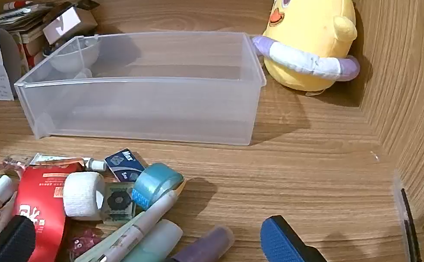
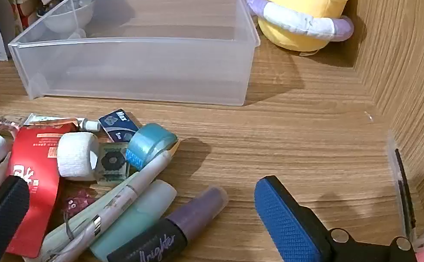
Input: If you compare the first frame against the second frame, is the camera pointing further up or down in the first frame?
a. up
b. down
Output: a.
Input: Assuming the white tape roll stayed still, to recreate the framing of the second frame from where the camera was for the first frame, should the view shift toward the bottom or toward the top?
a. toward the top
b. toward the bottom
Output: b.
